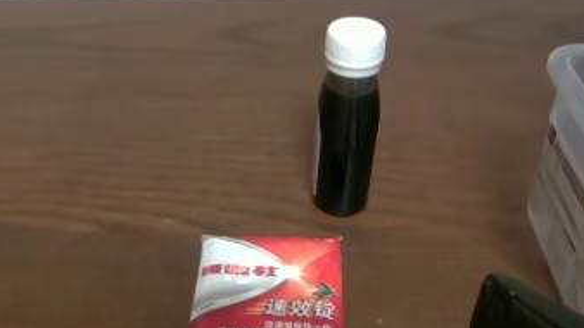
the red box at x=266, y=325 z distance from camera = 216 mm.
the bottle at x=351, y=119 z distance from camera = 304 mm.
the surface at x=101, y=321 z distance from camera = 279 mm.
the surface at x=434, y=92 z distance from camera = 448 mm.
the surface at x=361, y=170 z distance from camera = 328 mm.
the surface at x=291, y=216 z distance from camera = 343 mm.
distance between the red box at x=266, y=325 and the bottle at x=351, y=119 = 128 mm.
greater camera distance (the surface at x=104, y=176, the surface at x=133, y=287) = The surface at x=104, y=176.
